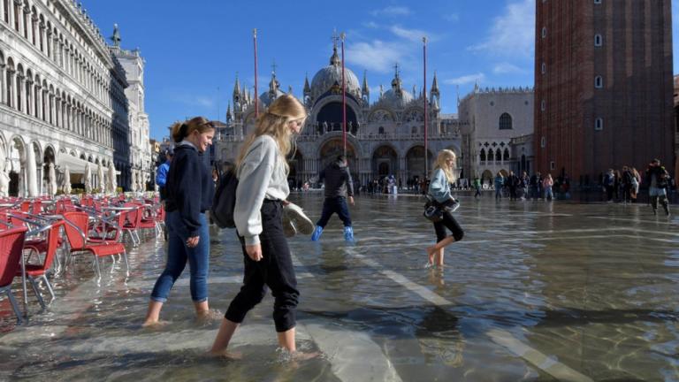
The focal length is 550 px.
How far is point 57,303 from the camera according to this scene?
5145 mm

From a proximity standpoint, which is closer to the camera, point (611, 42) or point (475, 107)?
point (611, 42)

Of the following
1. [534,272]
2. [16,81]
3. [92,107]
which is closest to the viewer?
[534,272]

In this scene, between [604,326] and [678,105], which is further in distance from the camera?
[678,105]

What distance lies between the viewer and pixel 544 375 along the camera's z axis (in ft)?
10.3

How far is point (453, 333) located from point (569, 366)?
89 centimetres

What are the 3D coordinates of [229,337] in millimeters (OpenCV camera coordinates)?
(-700, 931, 3527)

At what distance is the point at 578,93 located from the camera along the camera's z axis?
3791 centimetres

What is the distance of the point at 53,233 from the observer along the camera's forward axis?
16.1 feet

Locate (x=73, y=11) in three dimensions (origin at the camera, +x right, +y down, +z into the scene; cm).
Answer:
(-1707, -1150, 3562)

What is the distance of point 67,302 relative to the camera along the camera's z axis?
5.17 meters

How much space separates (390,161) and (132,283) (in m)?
69.7

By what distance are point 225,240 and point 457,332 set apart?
7037 millimetres

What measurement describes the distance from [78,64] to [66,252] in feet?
117

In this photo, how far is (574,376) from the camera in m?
3.12

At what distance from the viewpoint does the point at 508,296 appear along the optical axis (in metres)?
5.17

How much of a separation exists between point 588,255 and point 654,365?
464 centimetres

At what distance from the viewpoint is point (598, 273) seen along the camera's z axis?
624cm

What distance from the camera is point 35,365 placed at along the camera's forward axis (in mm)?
3439

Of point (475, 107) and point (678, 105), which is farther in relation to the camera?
point (475, 107)

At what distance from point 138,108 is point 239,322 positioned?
238ft

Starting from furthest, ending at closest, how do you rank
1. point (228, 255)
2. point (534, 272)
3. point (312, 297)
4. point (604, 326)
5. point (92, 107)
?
point (92, 107)
point (228, 255)
point (534, 272)
point (312, 297)
point (604, 326)

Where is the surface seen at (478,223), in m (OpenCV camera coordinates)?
(3.41, 0.79, 13.56)
